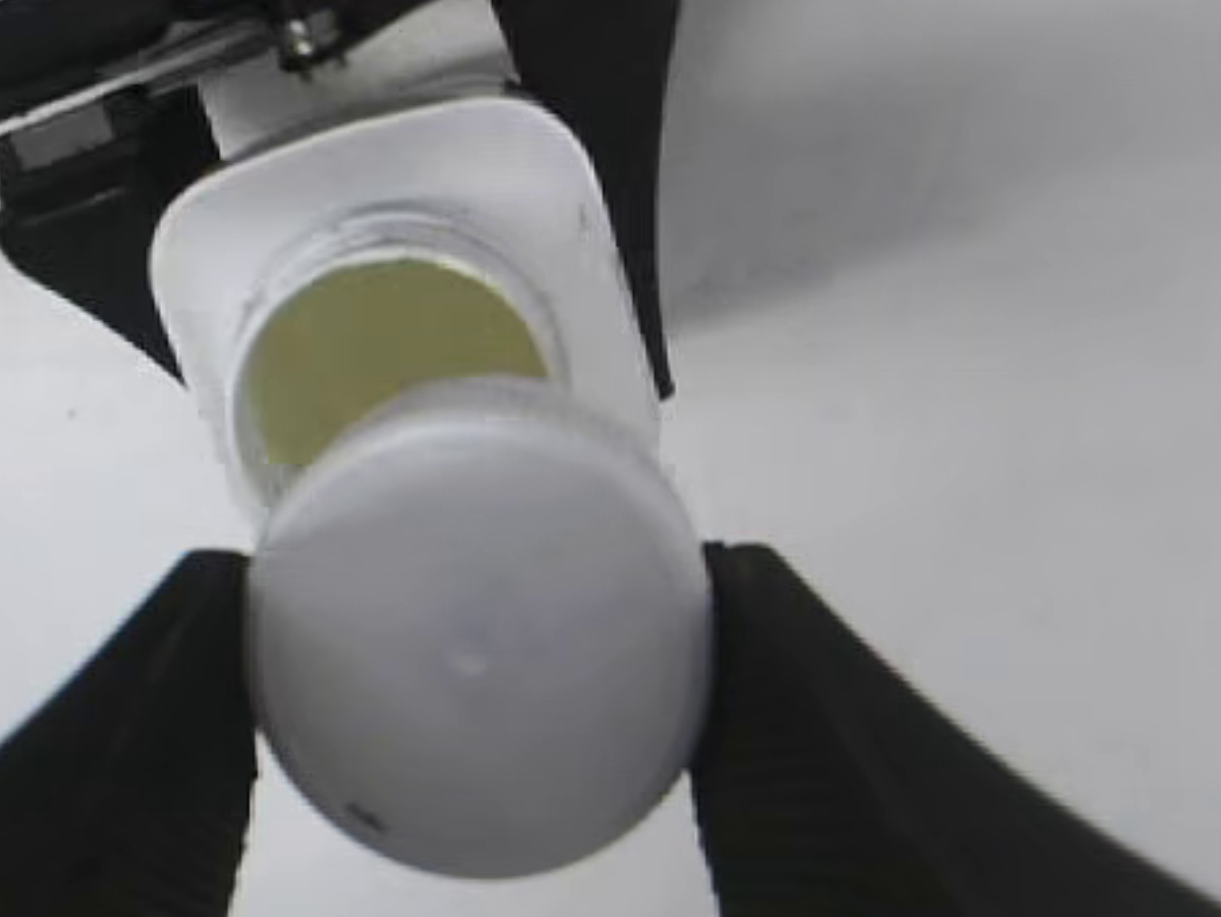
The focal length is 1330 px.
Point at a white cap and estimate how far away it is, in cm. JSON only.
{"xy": [481, 617], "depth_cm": 10.1}
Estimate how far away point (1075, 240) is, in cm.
24.9
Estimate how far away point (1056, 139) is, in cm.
24.6
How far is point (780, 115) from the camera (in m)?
0.25
